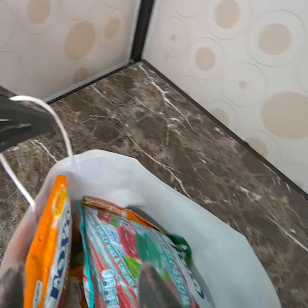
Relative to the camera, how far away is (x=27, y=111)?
15.7 cm

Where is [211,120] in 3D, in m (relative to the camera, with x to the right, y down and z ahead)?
(0.138, -0.084, 0.707)

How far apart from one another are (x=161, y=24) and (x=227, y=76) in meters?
0.23

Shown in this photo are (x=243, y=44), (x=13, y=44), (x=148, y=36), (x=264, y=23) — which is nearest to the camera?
(x=13, y=44)

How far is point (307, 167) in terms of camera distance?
65.8cm

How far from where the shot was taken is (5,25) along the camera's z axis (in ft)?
1.41

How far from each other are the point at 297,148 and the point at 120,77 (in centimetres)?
45.5

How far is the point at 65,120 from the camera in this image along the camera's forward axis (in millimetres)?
586

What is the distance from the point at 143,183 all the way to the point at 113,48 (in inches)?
22.56

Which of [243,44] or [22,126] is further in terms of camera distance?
[243,44]

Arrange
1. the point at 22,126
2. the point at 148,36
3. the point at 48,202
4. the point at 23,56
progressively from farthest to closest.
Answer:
the point at 148,36 > the point at 23,56 > the point at 48,202 > the point at 22,126

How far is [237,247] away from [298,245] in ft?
1.27

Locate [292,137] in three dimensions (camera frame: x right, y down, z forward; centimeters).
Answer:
(28.8, -3.6, 64.6)

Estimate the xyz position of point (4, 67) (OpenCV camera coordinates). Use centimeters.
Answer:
(-35.1, -19.3, 48.8)

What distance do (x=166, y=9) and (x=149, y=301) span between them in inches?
28.85

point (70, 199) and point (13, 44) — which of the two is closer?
point (70, 199)

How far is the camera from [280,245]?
0.56 metres

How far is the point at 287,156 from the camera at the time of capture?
67.5 centimetres

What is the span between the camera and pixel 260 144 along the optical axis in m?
0.70

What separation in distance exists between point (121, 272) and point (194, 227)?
102 millimetres

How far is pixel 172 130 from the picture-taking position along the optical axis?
656mm

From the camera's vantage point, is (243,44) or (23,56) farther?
(243,44)

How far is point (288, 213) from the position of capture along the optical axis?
2.000 ft
